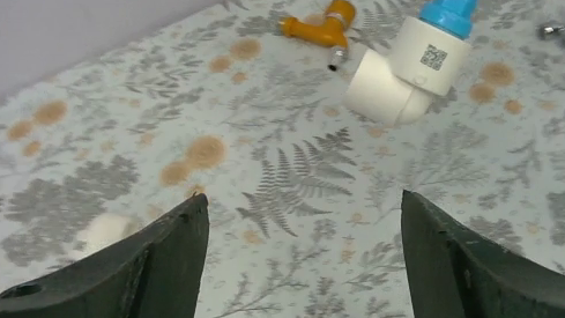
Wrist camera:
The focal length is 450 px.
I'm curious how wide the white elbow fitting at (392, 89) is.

46 millimeters

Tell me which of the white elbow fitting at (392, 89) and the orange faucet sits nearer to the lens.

the white elbow fitting

